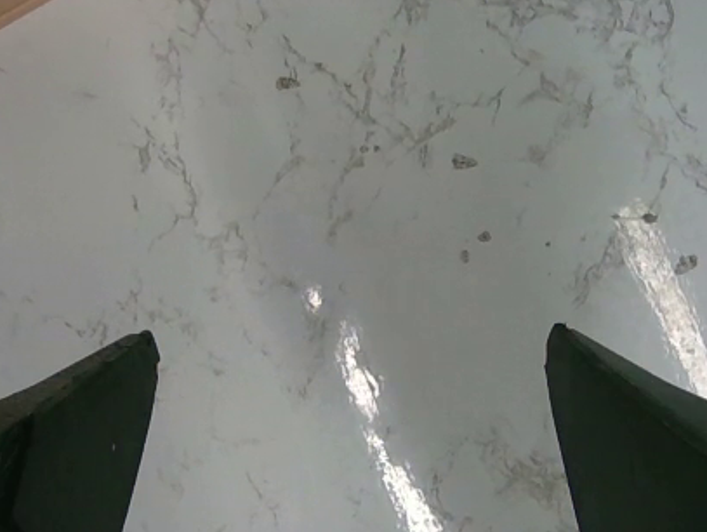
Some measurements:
Could you work out the distance between the point at <488, 331> and the point at <264, 362>? In inches, please.

They're about 3.9 in apart.

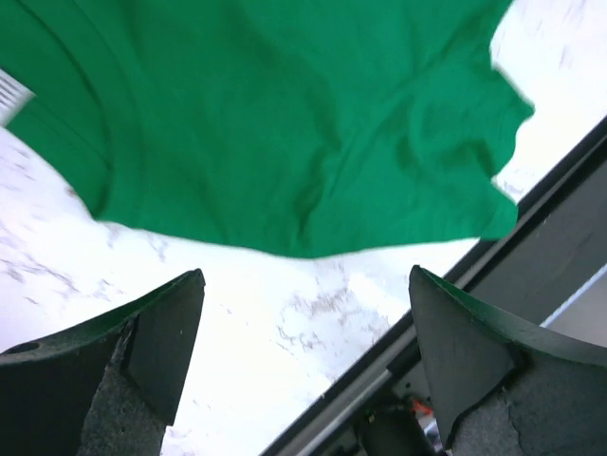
Could you work out the distance between the point at <53, 350> and the point at <557, 111>? In inches, please.

They're about 14.6 in apart.

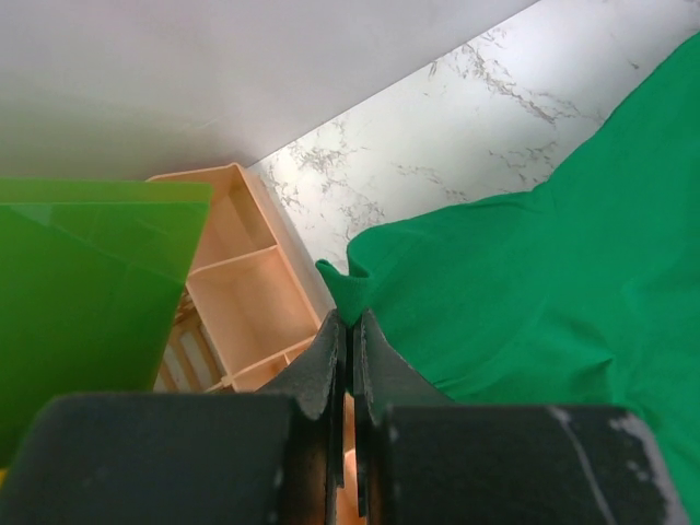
Could you work out the distance between the point at <62, 16> and the point at <165, 111>? In inches, please.

They're about 3.4 in apart.

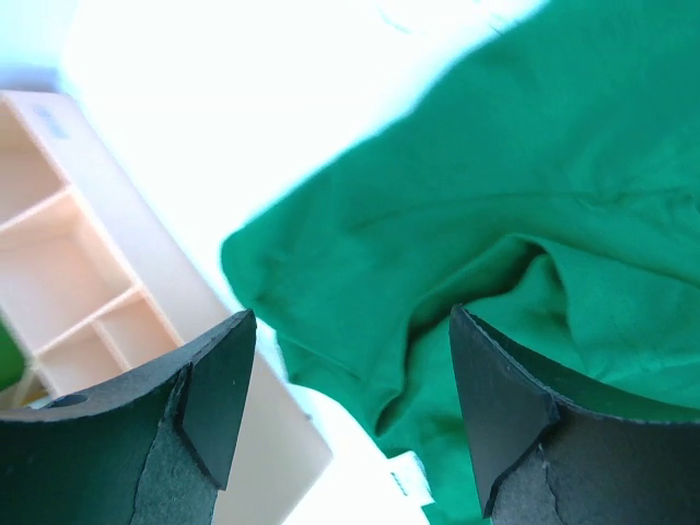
Could you work out the distance between the point at <645, 302> and the point at <39, 363>? In inches, please.

They're about 12.2 in apart.

